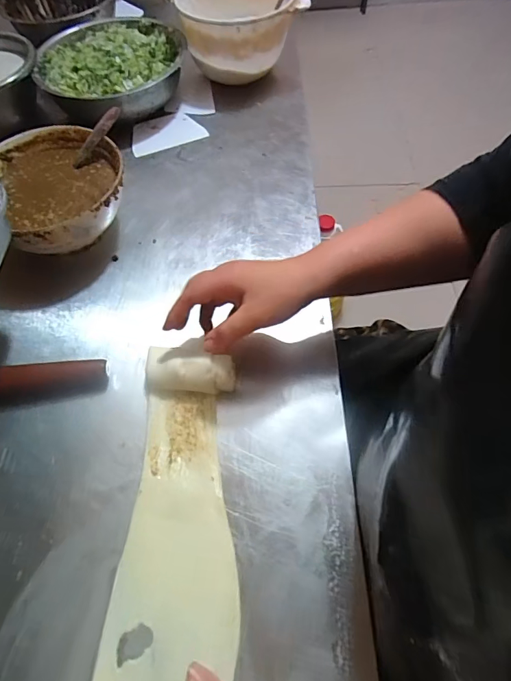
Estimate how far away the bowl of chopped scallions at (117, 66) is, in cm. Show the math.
Edges: (32, 70), (181, 70)
True size ≈ 24.2 cm
Apparent size = 181 - 32 = 149 px
Focal length ≈ 420 px
Distance = focal length * true size / apparent size = 420 * 24.2 / 149 = 68.2 cm
